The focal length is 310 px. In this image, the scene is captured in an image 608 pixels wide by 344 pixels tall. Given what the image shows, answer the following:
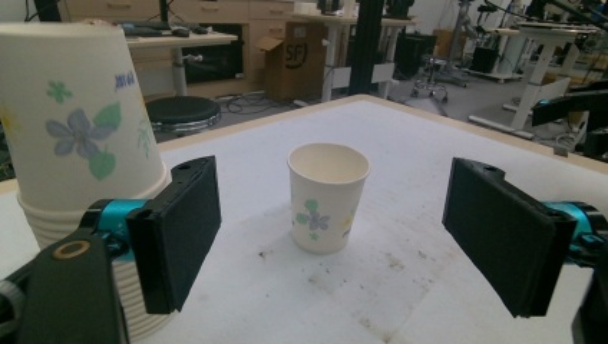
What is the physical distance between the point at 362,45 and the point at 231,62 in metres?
1.75

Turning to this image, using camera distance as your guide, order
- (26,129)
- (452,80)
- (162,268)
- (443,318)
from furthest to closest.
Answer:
(452,80) > (443,318) > (26,129) > (162,268)

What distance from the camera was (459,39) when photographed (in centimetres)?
448.7

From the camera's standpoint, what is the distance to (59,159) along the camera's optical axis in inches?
5.39

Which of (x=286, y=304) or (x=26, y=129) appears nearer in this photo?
(x=26, y=129)

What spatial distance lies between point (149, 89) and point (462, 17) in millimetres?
4059

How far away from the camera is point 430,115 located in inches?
28.09

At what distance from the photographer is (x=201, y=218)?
87mm

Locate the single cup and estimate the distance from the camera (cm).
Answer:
[327, 195], 23.8 cm

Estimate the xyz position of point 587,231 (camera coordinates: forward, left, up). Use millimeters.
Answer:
(70, -64, -14)

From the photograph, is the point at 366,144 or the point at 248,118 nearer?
the point at 366,144

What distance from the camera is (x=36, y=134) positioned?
131 mm

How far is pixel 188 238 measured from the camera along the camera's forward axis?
0.08 metres

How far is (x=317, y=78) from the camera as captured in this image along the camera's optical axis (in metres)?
2.88

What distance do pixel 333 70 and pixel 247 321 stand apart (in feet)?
7.57

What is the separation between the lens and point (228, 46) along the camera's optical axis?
274.4cm

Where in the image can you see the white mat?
(446,164)

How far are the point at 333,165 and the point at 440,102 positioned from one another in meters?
3.19

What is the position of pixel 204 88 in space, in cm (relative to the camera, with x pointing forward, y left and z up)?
(274.3, 88.2, 73.9)
